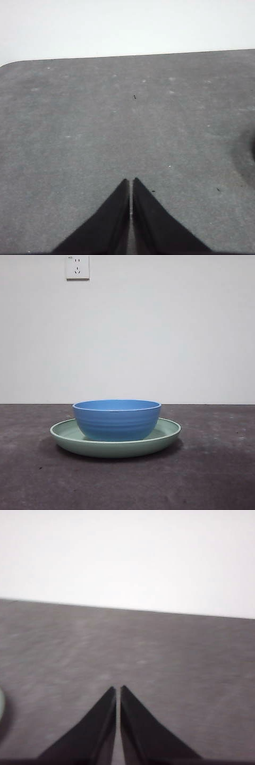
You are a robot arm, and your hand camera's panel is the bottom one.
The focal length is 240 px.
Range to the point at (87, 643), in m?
0.573 m

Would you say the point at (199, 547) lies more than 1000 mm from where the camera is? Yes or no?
No

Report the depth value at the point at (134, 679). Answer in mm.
464 mm

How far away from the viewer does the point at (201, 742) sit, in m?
0.349 m

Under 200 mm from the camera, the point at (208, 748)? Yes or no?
No

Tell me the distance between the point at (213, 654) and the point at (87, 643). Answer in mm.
293 mm

